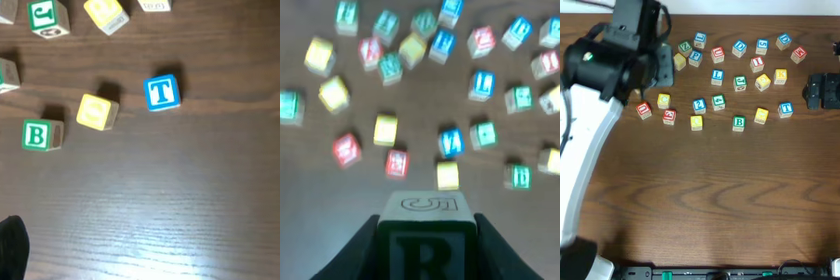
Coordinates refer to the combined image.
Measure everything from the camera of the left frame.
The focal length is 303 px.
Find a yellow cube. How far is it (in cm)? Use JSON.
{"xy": [96, 110], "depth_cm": 29.9}
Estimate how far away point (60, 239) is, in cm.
33.8
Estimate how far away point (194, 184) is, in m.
0.316
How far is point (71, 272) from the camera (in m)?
0.336
